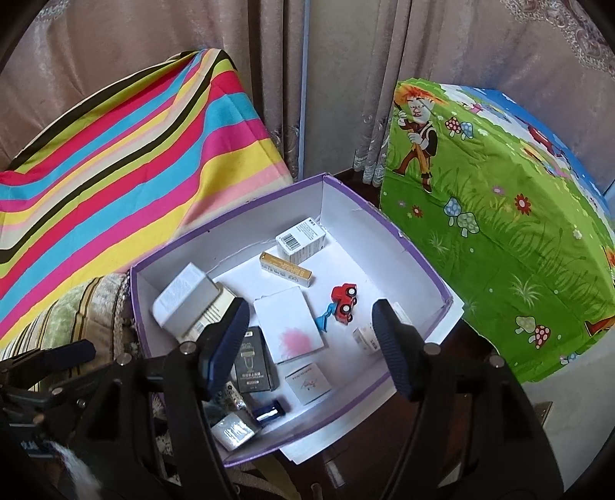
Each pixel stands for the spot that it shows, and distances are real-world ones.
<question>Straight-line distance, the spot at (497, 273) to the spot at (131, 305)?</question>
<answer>25.0 inches</answer>
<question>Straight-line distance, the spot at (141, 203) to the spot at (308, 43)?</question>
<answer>25.2 inches</answer>
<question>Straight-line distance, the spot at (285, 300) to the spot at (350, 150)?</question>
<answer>36.9 inches</answer>
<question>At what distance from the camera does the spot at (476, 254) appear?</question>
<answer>16.9 inches</answer>
